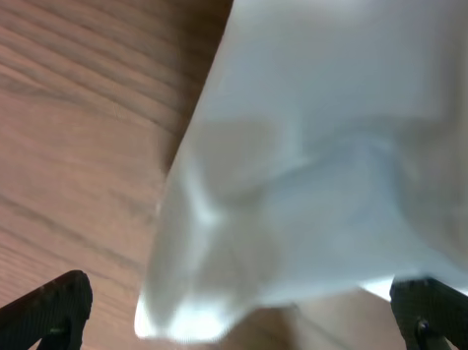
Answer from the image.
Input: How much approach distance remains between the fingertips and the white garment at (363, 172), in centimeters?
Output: Roughly 3.3 cm ahead of the tips.
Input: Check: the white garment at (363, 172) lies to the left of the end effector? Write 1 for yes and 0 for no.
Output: 0
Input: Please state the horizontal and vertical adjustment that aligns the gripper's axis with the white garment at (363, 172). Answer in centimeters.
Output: It's 4.4 cm right and 2.2 cm up.
